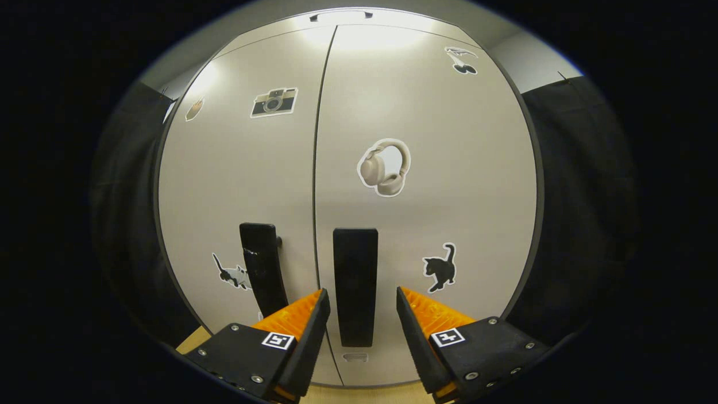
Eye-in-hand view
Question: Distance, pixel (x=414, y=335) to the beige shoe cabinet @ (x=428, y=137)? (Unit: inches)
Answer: Roughly 7.1 in.

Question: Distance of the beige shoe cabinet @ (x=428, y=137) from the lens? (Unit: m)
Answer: It's roughly 0.158 m from the lens.

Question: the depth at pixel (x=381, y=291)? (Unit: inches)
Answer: Around 6.4 in.

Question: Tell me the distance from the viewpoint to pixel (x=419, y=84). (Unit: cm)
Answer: That's 15.6 cm.

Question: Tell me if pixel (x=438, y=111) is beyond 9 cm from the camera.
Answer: Yes.

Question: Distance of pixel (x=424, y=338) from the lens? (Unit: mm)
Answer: 66 mm.

